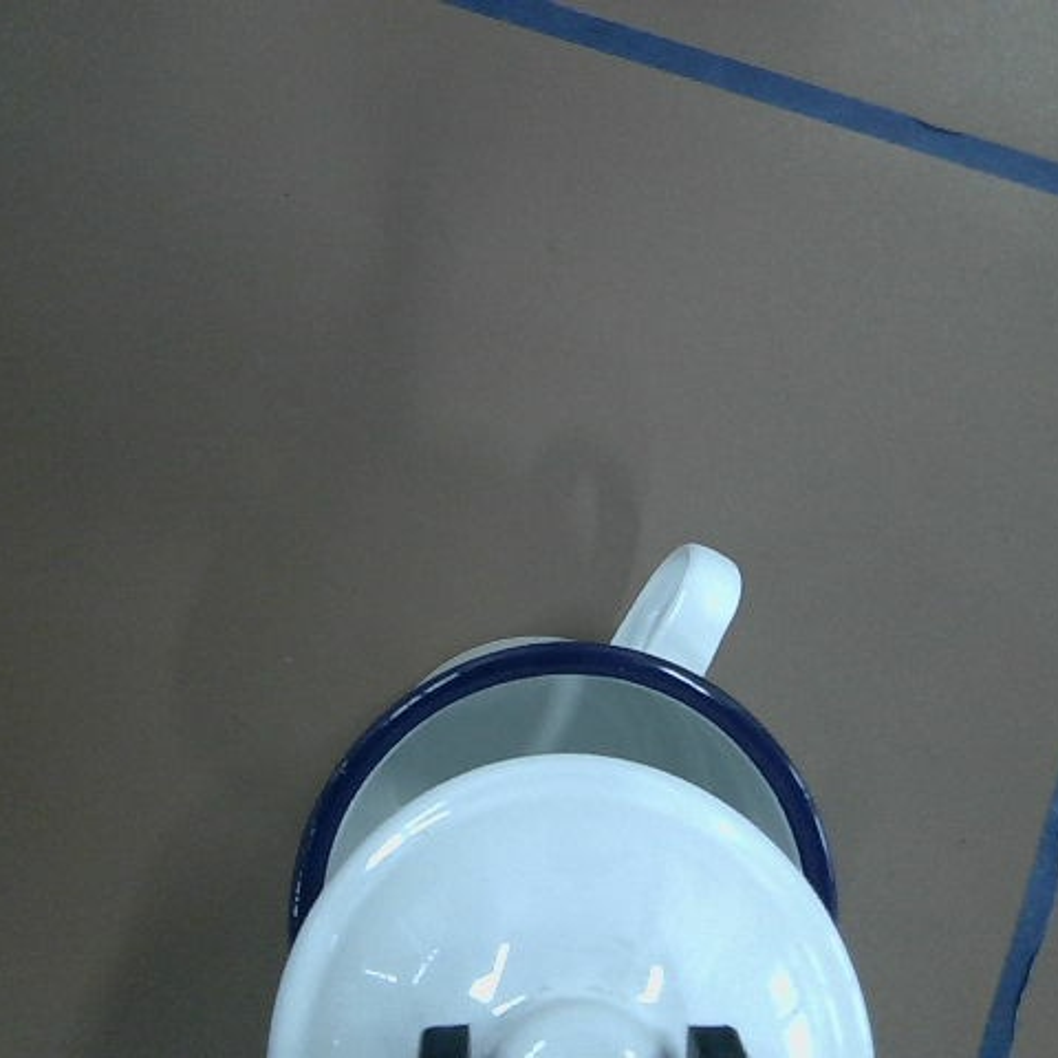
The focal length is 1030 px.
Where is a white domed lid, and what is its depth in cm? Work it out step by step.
Pixel: (552, 904)
Opposite edges: (316, 905), (821, 905)
Apparent size = 821 - 316 = 505 px
True size ≈ 8.4 cm
Distance from the camera = focal length × true size / apparent size = 1030 × 8.4 / 505 = 17.1 cm
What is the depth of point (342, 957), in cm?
16.8
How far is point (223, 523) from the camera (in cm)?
30.0
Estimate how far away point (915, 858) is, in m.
0.307
